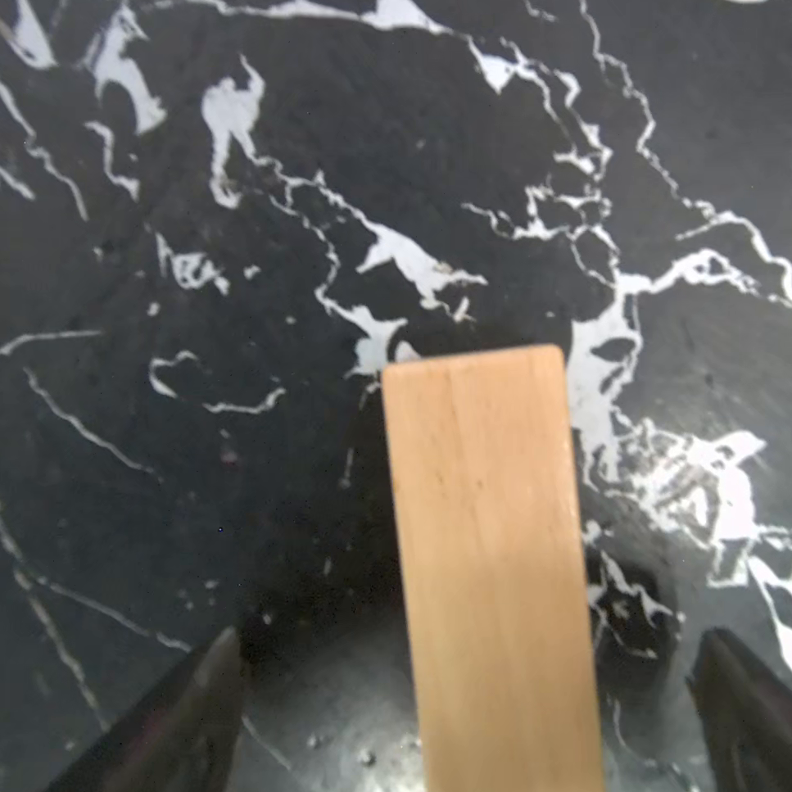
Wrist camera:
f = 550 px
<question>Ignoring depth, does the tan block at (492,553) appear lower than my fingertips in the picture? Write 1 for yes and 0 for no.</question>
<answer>0</answer>
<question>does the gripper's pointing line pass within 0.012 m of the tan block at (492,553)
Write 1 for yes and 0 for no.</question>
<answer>0</answer>
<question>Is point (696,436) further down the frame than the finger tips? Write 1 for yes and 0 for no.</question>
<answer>0</answer>
